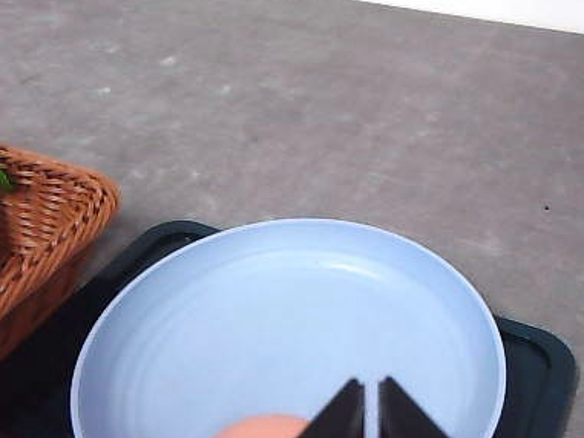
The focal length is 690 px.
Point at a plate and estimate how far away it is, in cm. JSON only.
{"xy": [255, 319], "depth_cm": 37.3}
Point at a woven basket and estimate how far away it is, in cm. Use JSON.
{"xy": [16, 242], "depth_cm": 41.5}
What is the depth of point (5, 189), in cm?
40.1
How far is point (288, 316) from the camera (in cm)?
37.5
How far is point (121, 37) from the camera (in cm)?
67.5
